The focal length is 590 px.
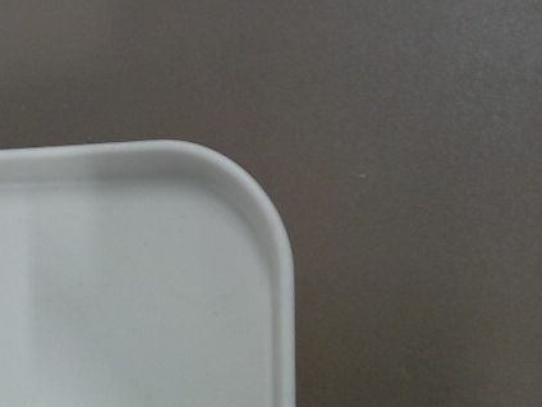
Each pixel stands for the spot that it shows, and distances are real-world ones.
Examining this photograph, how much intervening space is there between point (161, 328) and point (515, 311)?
130 mm

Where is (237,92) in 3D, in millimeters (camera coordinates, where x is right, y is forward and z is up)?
(-14, 246, 46)

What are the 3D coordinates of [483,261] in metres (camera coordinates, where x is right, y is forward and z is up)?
(0.079, 0.225, -0.022)

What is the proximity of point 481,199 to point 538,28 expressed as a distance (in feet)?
0.220

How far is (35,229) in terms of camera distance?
21.6 centimetres

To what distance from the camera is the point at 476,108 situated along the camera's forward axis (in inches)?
9.07

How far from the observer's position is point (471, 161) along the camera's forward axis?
22.9 cm

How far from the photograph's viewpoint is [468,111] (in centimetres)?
23.1

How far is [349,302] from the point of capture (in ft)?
0.757

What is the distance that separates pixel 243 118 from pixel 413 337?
0.110 meters

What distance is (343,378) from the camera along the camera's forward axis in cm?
22.8

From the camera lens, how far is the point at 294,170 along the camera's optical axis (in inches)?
9.42

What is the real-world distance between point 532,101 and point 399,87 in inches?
1.91

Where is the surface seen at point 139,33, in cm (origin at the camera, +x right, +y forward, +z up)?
(-5.7, 25.6, 7.3)

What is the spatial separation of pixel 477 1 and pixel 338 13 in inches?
2.07

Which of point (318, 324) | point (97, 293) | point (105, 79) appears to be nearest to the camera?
point (97, 293)

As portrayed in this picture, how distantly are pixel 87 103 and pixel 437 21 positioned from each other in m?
0.148

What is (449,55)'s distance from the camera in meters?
0.234

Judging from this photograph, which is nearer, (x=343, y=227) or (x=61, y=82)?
(x=343, y=227)

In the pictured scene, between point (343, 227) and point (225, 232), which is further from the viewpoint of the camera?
point (343, 227)

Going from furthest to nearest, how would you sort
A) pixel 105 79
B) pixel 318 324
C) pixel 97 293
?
pixel 105 79 > pixel 318 324 > pixel 97 293

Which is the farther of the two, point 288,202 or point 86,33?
point 86,33

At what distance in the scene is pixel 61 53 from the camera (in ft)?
0.855
